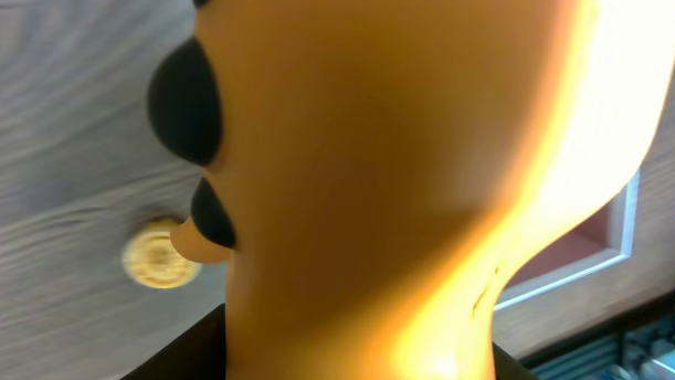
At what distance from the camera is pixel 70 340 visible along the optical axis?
303 mm

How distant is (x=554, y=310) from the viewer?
42.4cm

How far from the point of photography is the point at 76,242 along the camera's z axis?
0.28 meters

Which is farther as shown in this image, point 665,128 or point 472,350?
point 665,128

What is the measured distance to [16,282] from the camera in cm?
27.6

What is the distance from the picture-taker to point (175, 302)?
311mm

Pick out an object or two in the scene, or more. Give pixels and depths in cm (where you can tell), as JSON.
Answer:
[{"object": "yellow disc", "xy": [158, 257], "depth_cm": 26.9}, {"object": "wood table", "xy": [61, 126], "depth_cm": 24.6}, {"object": "orange toy", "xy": [401, 192]}, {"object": "container", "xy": [607, 257], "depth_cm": 28.5}]

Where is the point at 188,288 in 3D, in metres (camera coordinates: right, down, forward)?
(-0.130, 0.086, 0.310)

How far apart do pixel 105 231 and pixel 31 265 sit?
62 millimetres

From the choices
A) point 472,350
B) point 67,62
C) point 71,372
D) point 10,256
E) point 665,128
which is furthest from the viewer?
point 665,128

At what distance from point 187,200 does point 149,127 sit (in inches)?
2.41

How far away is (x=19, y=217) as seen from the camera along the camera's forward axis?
0.854 feet

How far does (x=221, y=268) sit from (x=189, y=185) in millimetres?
80

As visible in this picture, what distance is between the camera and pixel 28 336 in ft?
0.96

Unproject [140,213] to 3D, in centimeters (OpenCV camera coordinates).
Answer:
(-15.4, 1.9, 27.9)

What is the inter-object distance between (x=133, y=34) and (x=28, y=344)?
26.9 cm

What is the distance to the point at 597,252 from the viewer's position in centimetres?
29.3

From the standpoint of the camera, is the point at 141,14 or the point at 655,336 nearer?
the point at 141,14
